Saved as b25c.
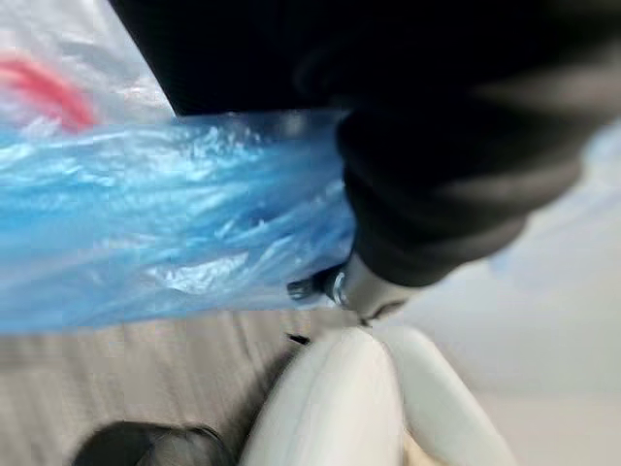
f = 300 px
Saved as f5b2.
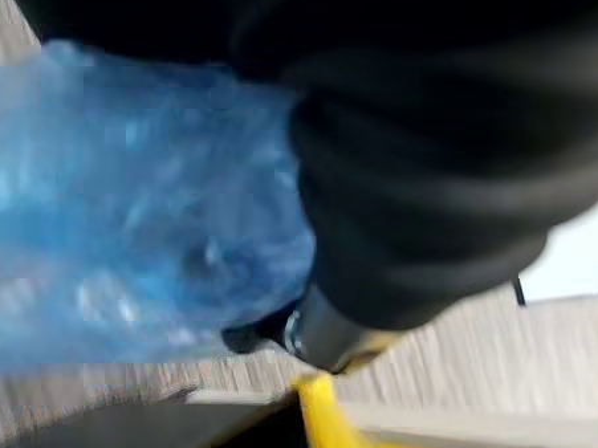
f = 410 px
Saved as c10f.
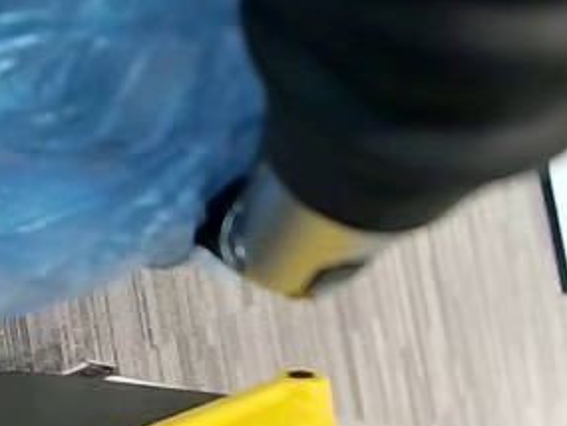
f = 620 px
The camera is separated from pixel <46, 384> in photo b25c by 519 millimeters.
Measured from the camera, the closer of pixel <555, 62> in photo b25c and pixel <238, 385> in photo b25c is pixel <555, 62> in photo b25c.
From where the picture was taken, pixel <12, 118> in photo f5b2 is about 127 millimeters away.
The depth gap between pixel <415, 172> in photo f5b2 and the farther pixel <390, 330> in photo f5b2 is 24 millimeters.
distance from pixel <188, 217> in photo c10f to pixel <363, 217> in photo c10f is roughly 32 millimeters
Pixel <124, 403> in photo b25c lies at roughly 623 millimeters from the camera.
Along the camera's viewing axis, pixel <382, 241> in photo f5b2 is 71 millimeters out.
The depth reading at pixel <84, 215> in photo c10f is 92 millimeters.
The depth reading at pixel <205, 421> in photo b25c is 783 millimeters.
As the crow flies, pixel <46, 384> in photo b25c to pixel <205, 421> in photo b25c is 380 millimeters.
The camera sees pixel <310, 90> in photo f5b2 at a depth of 66 millimeters.
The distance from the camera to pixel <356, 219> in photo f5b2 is 72 millimeters.
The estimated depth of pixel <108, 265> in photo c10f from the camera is 98 millimeters.
